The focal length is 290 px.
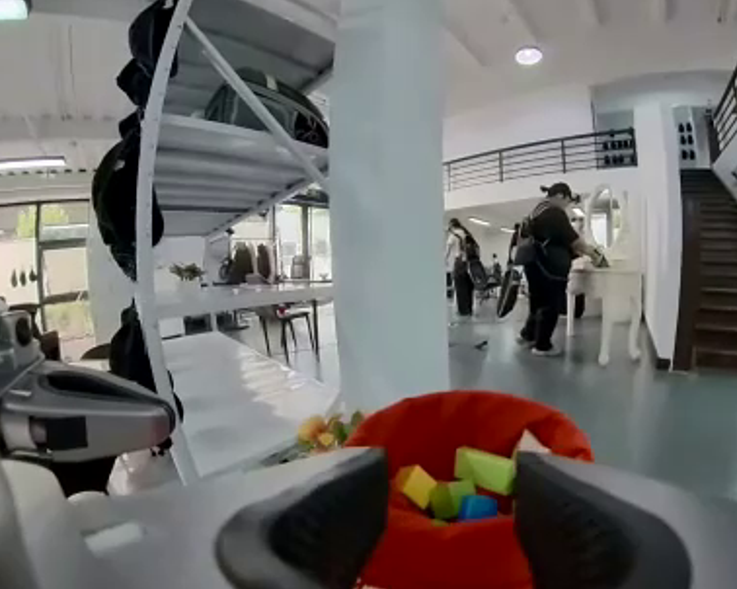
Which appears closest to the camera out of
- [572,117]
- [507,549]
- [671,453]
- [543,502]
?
[543,502]

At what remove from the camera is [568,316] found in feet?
8.673

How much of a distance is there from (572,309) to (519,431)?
3128mm

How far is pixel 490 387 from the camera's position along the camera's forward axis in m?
1.775

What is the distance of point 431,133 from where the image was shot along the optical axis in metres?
0.752

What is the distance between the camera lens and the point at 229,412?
0.998 meters

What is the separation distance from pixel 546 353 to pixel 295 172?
2330 millimetres

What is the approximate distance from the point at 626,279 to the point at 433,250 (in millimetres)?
2068

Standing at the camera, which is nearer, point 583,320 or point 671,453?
point 671,453

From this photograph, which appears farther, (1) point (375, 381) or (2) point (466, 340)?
(2) point (466, 340)

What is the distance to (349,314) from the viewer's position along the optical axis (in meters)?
0.782

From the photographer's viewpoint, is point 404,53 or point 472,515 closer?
point 472,515

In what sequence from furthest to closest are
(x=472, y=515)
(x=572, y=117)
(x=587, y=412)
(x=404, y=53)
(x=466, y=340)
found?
(x=572, y=117), (x=466, y=340), (x=587, y=412), (x=404, y=53), (x=472, y=515)

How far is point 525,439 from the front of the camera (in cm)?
21.3

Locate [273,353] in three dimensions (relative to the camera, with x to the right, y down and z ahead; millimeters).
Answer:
(-989, 601, 3086)

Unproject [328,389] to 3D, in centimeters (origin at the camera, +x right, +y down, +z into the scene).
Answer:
(-16.5, 36.6, 114.9)

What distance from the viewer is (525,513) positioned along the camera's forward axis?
0.237 feet

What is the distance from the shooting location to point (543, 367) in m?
1.927

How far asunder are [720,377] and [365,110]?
2.656 m

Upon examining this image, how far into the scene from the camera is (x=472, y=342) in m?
2.760

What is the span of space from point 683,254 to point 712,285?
1.092 metres

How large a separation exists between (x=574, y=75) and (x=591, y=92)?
19.09 inches

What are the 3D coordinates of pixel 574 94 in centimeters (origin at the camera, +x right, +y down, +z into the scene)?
(365.8, -399.3, 411.1)
